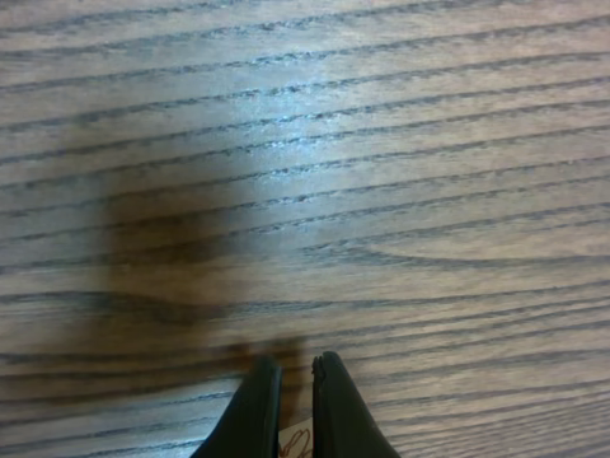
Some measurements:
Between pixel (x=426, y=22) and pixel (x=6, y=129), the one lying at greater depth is pixel (x=426, y=22).
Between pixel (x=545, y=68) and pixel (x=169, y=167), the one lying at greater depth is pixel (x=545, y=68).
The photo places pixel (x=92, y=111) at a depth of 9.3 cm.
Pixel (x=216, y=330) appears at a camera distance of 10.5 cm.
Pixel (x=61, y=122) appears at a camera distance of 9.2 cm.
